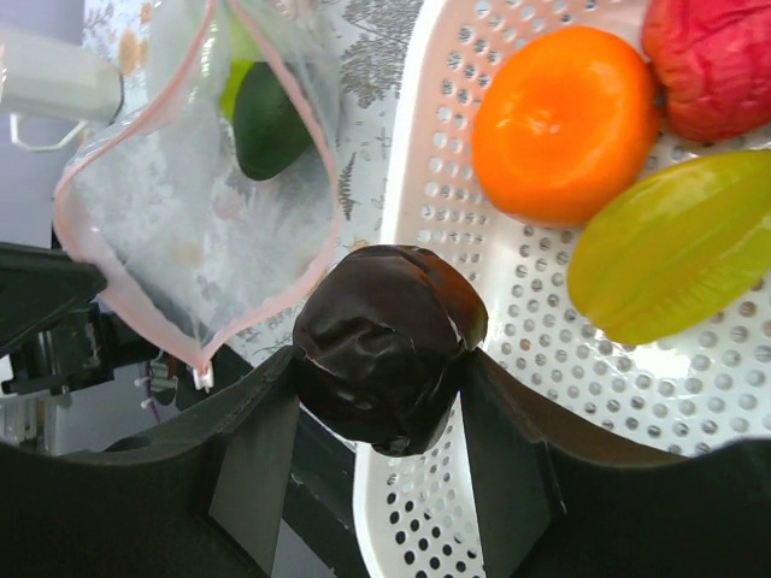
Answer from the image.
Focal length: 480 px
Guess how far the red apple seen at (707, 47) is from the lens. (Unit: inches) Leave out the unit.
6.2
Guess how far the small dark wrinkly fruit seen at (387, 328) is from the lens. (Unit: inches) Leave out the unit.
4.7
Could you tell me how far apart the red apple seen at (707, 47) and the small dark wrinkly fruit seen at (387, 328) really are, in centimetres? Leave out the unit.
14.6
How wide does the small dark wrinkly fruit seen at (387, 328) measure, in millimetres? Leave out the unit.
46
